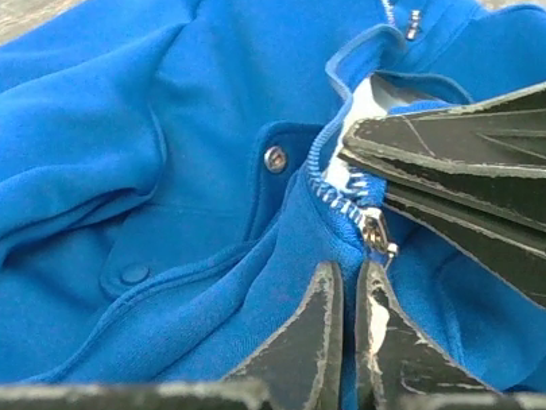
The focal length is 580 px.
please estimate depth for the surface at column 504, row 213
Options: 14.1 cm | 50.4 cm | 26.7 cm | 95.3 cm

14.1 cm

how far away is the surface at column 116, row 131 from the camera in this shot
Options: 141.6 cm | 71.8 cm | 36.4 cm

36.4 cm

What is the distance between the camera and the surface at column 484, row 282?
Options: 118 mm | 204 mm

204 mm

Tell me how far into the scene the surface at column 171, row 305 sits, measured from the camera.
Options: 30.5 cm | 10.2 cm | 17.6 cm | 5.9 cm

30.5 cm

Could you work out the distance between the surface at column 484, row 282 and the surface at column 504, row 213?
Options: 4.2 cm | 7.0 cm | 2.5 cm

7.0 cm

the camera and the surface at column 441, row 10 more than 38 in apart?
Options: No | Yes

No

